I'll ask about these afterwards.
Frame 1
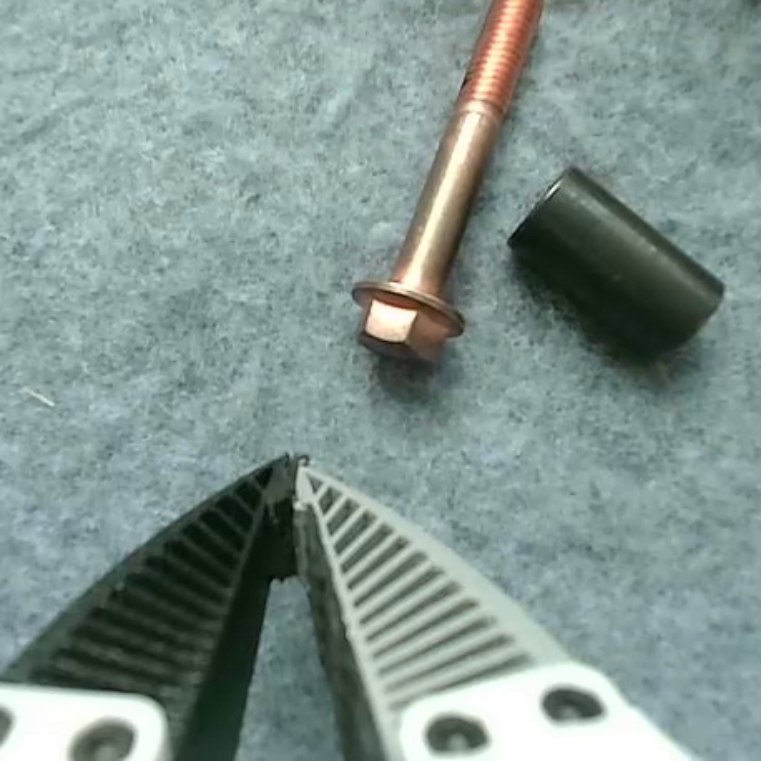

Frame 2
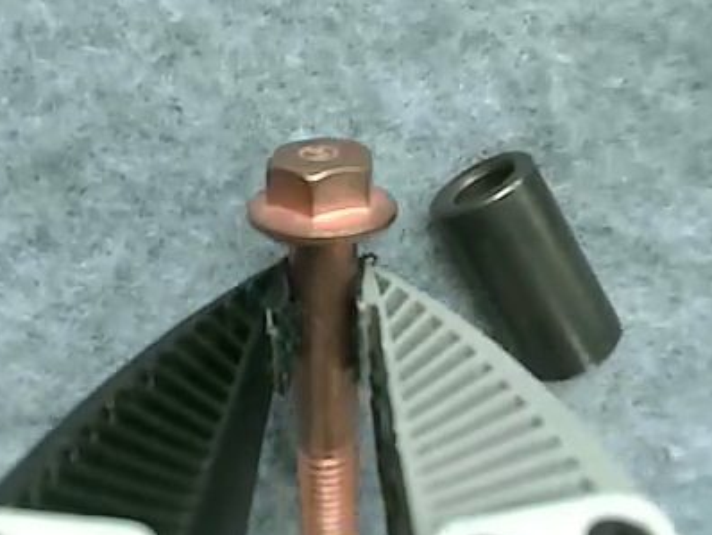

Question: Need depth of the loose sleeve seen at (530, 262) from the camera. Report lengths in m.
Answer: 0.124

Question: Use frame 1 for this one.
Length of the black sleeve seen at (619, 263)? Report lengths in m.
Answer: 0.034

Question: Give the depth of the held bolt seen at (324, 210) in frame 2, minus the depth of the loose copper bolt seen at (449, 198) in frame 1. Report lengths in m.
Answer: -0.022

